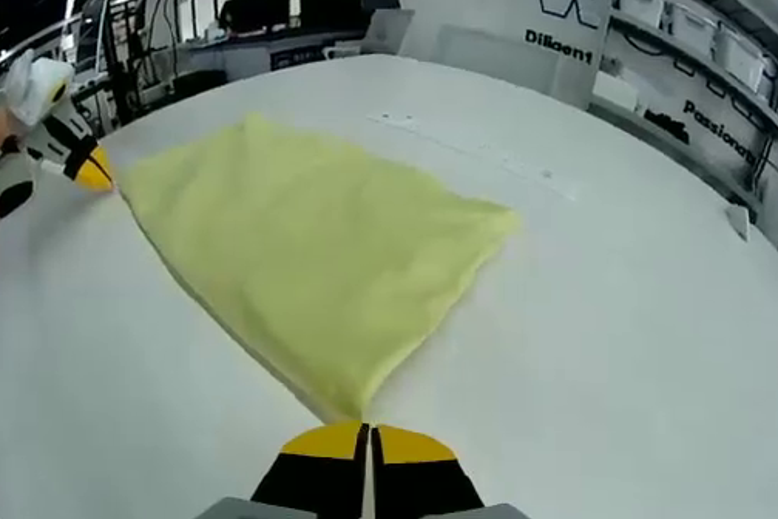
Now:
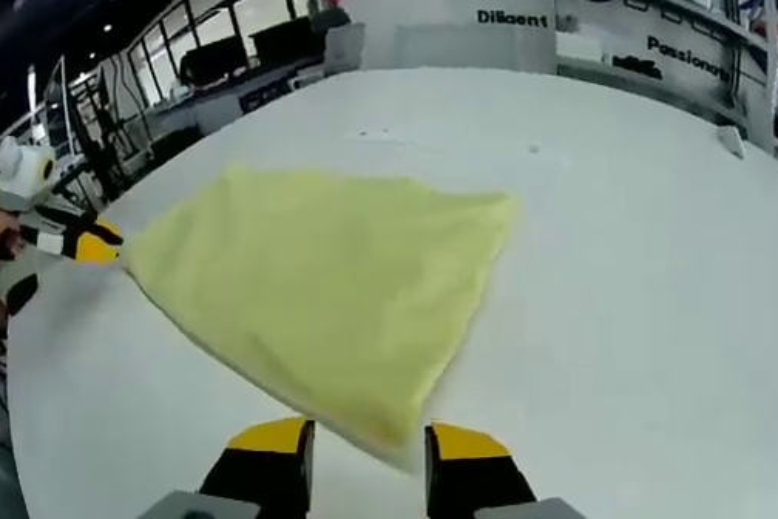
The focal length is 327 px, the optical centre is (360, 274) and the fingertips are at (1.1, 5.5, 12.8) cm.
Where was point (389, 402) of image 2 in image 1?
[352, 374]
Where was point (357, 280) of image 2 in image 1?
[348, 253]
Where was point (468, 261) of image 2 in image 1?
[457, 262]
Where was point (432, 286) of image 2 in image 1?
[418, 277]
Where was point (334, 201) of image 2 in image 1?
[343, 173]
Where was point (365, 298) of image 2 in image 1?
[352, 272]
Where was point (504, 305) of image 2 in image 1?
[481, 311]
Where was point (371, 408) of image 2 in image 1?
[333, 377]
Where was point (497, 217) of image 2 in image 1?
[497, 227]
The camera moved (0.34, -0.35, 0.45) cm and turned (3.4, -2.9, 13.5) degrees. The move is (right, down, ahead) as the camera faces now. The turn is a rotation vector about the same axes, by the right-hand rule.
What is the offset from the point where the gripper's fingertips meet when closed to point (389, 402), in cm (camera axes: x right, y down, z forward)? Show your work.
In image 1: (352, 374)
Lens distortion: small
Without the rotation = (352, 374) rotated by (-3.4, 2.9, -13.5) degrees = (395, 393)
Disparity in y = 393 − 402 = -9 px, too small to triangulate
Depth ≈ 14.8 cm
Right of the camera ≈ 1.4 cm
Down from the camera ≈ 6.2 cm
Offset = (right, down, depth) − fingertips = (1.4, 6.2, 14.8) − (1.1, 5.5, 12.8) = (0.3, 0.7, 2.0) cm
Would the fingertips close on that exact spot? no
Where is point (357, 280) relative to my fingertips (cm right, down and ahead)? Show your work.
In image 1: (348, 253)
Lens distortion: small
Without the rotation = (348, 253) rotated by (-3.4, 2.9, -13.5) degrees = (362, 274)
Disparity in y = 274 − 280 = -6 px, too small to triangulate
Depth ≈ 20.7 cm
Right of the camera = (x − centre x) × depth / focal length = (357 − 360) × 20.7 / 327 = -0.2 cm
Down from the camera = (y − centre y) × depth / focal length = (280 − 274) × 20.7 / 327 = 0.4 cm
Offset = (right, down, depth) − fingertips = (-0.2, 0.4, 20.7) − (1.1, 5.5, 12.8) = (-1.3, -5.1, 7.9) cm
Would the fingertips close on that exact spot? no
